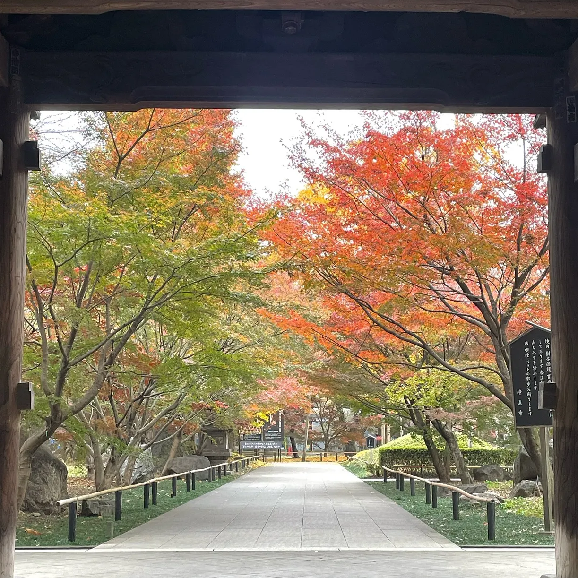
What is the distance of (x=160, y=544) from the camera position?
9.03 m

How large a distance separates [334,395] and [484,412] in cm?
411

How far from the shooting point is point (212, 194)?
1118 centimetres

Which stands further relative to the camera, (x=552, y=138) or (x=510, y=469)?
(x=510, y=469)

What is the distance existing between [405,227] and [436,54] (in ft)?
14.2

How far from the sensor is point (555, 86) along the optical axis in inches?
250

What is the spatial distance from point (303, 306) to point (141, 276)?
24.5 feet

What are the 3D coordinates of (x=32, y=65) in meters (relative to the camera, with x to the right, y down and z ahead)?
(-2.04, -1.78, 6.19)

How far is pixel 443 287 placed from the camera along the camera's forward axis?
1242 centimetres

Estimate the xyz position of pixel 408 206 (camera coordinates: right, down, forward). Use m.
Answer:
(1.62, -1.12, 10.60)

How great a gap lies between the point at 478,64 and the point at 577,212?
4.70ft

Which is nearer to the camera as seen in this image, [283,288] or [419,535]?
[419,535]

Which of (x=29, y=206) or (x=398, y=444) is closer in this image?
(x=29, y=206)

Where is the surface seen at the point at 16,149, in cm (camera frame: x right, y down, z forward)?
(-212, -108, 604)

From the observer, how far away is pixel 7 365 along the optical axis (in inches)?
228

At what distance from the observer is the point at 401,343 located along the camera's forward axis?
14932 mm

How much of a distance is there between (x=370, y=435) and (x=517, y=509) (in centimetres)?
2784

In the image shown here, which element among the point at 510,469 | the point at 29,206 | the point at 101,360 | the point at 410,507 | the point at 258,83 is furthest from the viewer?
the point at 510,469

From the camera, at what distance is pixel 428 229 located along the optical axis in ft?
33.7

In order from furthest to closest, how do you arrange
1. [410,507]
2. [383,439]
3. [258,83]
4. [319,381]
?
[383,439], [319,381], [410,507], [258,83]

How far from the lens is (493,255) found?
32.5 feet

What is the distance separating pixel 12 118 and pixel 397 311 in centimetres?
734

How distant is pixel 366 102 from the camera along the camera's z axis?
6248mm
